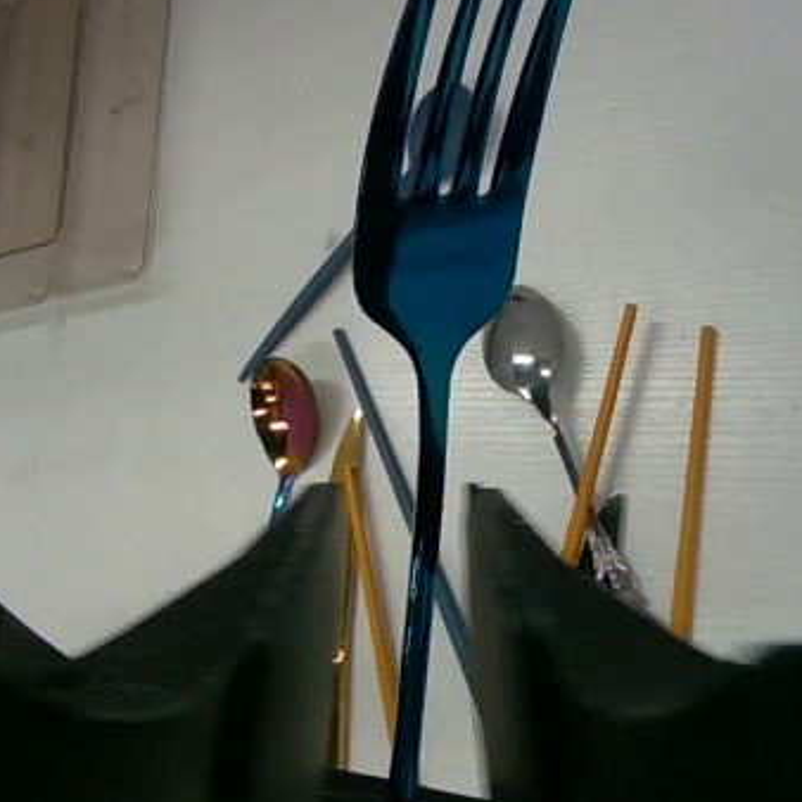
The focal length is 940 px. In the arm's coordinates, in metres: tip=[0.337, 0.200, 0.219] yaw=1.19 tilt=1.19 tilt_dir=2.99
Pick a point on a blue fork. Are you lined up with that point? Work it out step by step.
Blue fork: at (449, 262)
Where the gripper would land, going straight down: (714, 576)
Offset right in the picture ~ 0.014 m (measured in the arm's xy plane; from this camera angle, the point appears left of the landing spot)
Offset up in the picture ~ 0.036 m
Picture right, in the arm's axes = (cos(yaw), sin(yaw)) = (cos(1.19), sin(1.19)) = (0.372, 0.928)
Picture up, in the arm's axes = (-sin(yaw), cos(yaw)) = (-0.928, 0.372)
Move = offset right * picture right + offset up * picture up = 0.014 * (0.372, 0.928) + 0.036 * (-0.928, 0.372) = (-0.028, 0.026) m
Goal = tip + move = (0.337, 0.200) + (-0.028, 0.026) = (0.309, 0.226) m
Distance to move = sqrt((-0.028)**2 + 0.026**2) = 0.038 m
Lined up (within 0.02 m)? 0.038 >= 0.02, so no
